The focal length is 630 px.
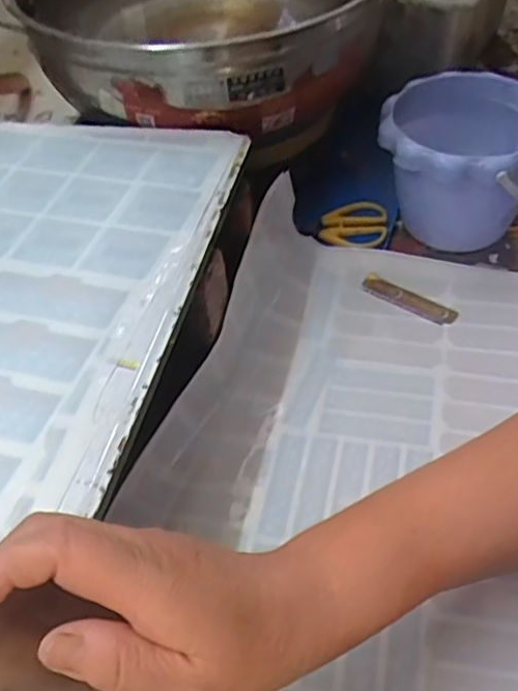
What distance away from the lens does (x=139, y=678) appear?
8.84 inches

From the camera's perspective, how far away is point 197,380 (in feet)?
1.585

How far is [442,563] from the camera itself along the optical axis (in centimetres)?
28.8

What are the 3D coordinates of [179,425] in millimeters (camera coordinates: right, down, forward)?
(-58, 59, 466)

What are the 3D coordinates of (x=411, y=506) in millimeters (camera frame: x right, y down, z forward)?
(76, 80, 303)

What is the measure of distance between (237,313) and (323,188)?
0.276 metres

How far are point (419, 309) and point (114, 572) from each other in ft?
1.344

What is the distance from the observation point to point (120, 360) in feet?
1.235

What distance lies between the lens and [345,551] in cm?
28.0

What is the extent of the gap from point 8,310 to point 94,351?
7.2 centimetres

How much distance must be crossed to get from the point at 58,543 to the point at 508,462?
0.723 ft

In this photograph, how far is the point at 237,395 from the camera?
499 mm

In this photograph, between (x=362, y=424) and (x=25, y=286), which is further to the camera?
(x=362, y=424)

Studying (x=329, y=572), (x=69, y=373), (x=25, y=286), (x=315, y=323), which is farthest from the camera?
(x=315, y=323)

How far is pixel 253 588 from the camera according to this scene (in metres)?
0.250

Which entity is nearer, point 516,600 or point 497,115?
point 516,600

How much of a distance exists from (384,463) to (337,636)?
0.696ft

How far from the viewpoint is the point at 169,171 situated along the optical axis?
48.8 cm

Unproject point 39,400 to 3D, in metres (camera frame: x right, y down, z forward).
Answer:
(-0.122, 0.032, 0.364)

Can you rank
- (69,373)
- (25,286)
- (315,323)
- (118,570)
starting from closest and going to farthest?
1. (118,570)
2. (69,373)
3. (25,286)
4. (315,323)

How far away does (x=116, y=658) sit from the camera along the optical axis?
224 mm

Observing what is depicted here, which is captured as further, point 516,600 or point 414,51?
point 414,51

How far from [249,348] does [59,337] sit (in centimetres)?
17.0
